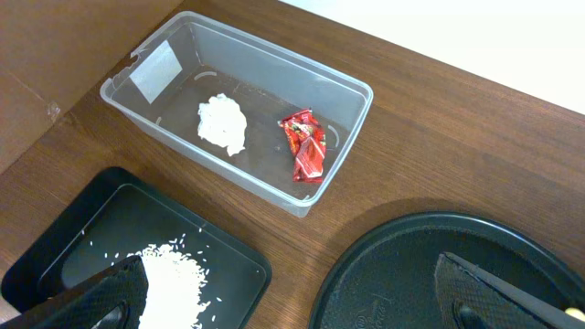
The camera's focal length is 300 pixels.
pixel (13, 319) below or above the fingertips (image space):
below
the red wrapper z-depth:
16.8 inches
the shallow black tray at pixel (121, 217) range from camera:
15.7 inches
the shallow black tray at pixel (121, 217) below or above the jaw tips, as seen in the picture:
above
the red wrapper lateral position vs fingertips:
0.6 inches right
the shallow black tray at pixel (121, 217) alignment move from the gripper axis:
9.2 inches left, 6.6 inches down
